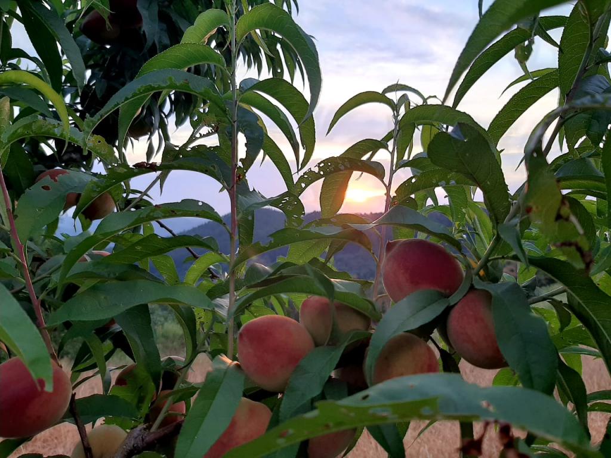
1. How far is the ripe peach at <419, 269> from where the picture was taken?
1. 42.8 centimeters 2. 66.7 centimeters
2
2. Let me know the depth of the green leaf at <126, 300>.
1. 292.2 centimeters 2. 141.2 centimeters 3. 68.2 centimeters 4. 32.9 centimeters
3
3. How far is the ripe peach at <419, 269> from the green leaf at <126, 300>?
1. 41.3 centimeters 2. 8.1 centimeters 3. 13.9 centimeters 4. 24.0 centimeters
4
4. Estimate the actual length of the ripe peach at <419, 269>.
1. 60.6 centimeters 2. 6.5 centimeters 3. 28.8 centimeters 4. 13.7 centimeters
2
